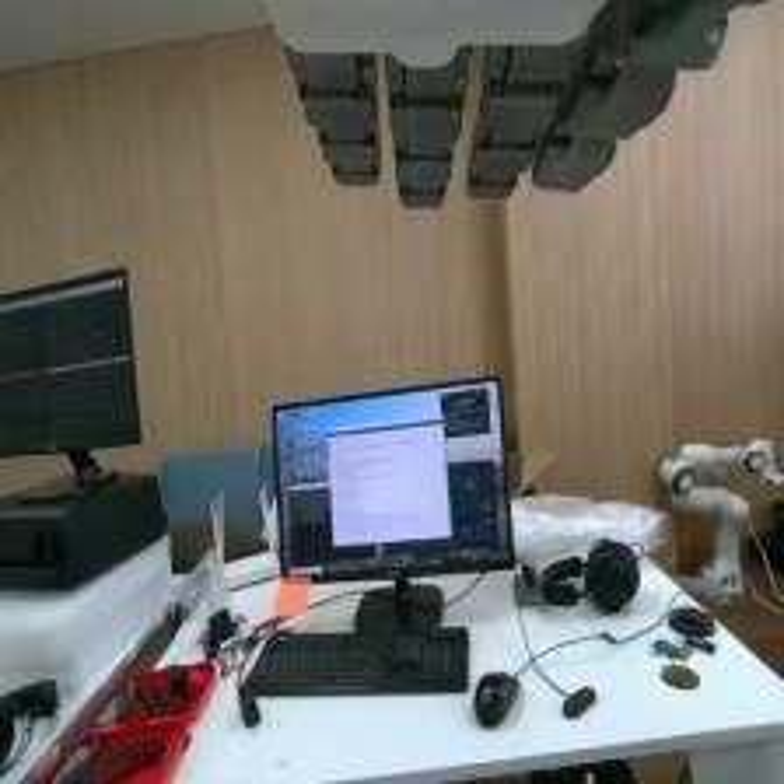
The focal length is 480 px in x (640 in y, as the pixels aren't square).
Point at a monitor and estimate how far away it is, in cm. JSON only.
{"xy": [397, 484], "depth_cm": 108.5}
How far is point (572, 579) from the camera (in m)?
1.092
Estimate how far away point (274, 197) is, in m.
2.650
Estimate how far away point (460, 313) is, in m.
2.678
